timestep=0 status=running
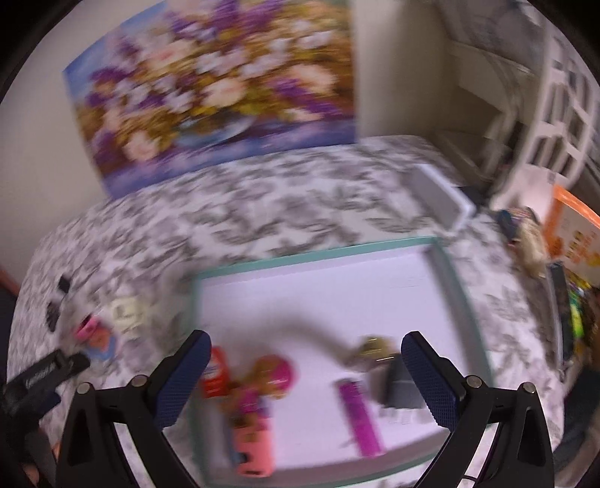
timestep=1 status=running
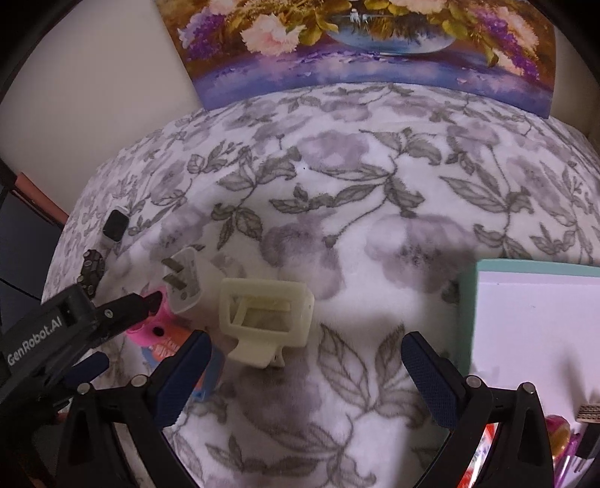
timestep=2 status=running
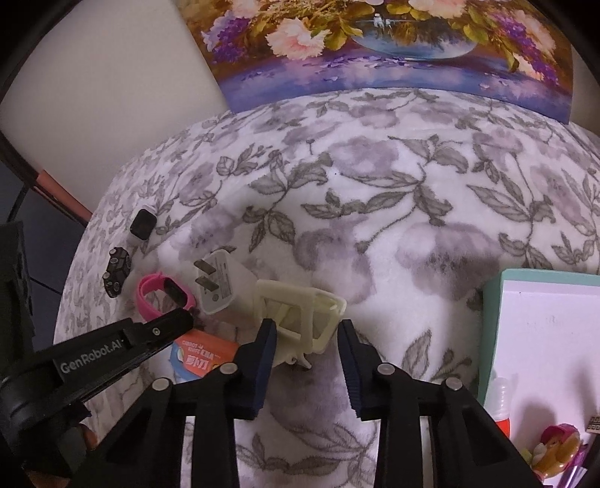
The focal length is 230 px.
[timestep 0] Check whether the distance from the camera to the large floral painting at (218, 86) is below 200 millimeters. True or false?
false
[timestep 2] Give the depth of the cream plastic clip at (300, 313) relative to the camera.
121 millimeters
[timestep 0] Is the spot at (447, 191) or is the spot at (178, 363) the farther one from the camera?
the spot at (447, 191)
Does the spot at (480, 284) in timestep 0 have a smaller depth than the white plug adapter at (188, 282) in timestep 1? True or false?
false
